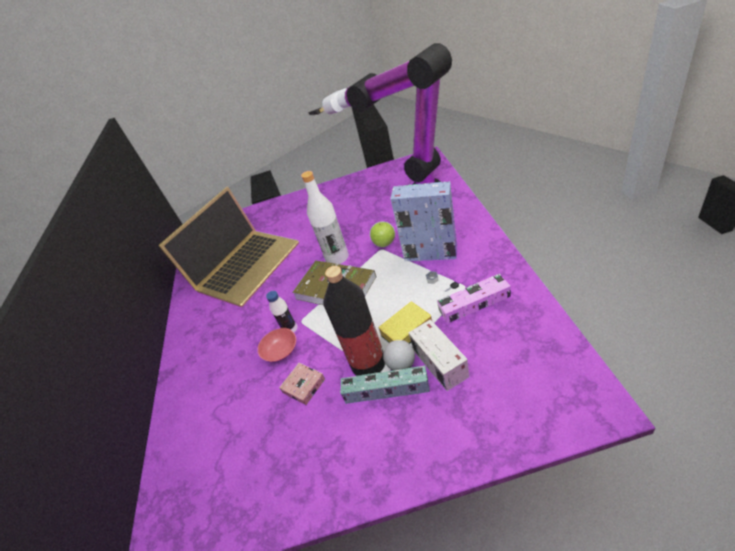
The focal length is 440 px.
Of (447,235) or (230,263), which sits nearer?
(447,235)

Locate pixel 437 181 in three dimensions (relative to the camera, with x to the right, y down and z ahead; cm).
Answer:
(23.8, -31.9, 149.9)

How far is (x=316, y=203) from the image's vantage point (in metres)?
1.22

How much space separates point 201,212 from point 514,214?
2.02 metres

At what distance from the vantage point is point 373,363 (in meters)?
1.01

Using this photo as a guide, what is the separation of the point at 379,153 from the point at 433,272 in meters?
1.26

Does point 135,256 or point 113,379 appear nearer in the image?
point 113,379

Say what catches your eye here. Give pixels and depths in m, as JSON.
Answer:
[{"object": "bowl", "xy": [277, 344], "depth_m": 1.176}, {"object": "bottle", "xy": [280, 311], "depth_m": 1.137}, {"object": "sponge", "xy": [403, 322], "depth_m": 1.085}, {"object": "box", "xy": [473, 298], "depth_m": 1.087}]

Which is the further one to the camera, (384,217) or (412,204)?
(384,217)

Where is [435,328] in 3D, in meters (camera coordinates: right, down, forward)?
(0.155, 0.121, 1.014)

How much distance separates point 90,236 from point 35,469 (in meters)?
0.57

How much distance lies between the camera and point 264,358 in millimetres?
1119

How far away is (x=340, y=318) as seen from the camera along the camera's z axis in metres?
0.89

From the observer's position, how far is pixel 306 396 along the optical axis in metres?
1.02

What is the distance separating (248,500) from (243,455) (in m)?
0.10

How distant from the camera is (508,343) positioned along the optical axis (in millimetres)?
1024

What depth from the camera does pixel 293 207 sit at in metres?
1.65

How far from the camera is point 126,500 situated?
0.92 metres
